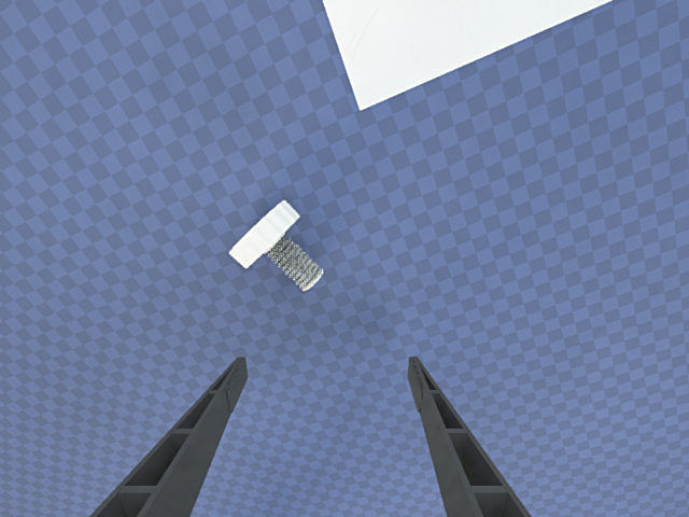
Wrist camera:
depth from camera for the bolt @ <280, 248>
I need it in m.

0.143

How far is point <374, 260> from where the picture was taken? I need it in m.

0.170

From this vantage point, how far off is point <534, 220>? I need it in m.

0.161

